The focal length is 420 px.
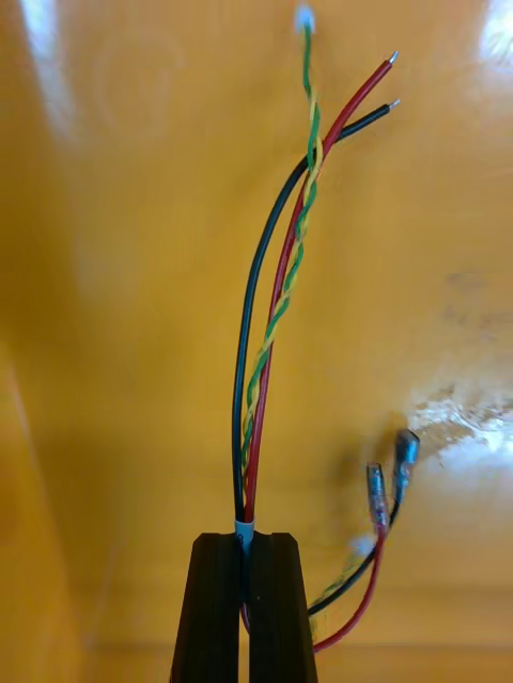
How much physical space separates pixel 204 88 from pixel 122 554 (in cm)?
15.7

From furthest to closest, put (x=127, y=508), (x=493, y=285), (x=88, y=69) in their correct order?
(x=127, y=508) > (x=493, y=285) > (x=88, y=69)

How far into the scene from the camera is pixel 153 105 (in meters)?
0.095

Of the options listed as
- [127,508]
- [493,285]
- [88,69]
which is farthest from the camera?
[127,508]

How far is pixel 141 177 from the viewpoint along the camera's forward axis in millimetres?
102

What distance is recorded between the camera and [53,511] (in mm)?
149

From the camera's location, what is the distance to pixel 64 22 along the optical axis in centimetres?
8.9

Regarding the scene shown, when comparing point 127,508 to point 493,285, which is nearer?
point 493,285

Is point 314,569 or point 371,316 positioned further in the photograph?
point 314,569

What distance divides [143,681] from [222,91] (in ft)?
0.704

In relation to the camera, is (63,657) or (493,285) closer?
(493,285)

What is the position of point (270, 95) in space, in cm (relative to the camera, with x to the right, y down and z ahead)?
(0.5, -5.5, 9.4)

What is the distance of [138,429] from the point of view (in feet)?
0.439

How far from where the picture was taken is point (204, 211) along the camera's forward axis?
10.5 cm

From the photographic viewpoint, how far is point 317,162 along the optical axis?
96 millimetres

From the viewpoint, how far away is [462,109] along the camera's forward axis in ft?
0.314

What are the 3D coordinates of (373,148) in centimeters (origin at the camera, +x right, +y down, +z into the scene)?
(3.0, -4.5, 9.9)

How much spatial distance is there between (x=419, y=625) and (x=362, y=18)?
21.8 centimetres

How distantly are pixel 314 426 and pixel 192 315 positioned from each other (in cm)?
5.2

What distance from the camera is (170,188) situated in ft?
0.337

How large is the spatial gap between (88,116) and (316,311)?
2.89 inches

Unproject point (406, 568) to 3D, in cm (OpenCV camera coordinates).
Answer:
(6.2, 8.9, 16.3)

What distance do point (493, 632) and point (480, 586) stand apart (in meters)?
0.031
